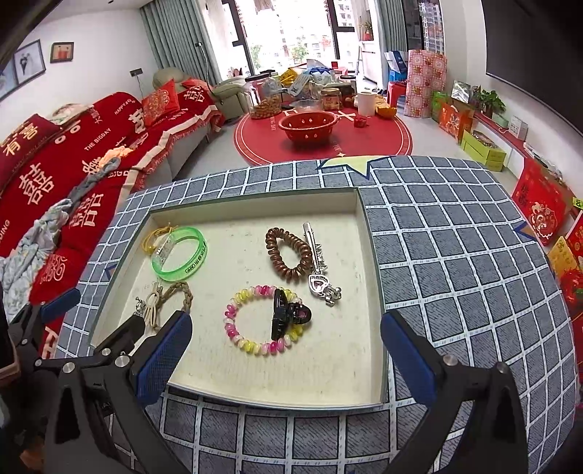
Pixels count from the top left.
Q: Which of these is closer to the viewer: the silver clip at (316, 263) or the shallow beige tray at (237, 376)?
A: shallow beige tray
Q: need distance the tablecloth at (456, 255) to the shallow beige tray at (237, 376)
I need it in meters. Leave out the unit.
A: 0.249
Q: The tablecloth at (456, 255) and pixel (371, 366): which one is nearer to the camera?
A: pixel (371, 366)
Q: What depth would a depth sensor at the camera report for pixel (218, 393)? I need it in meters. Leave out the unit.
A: 0.152
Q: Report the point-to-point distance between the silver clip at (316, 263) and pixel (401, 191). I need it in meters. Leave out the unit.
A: 0.168
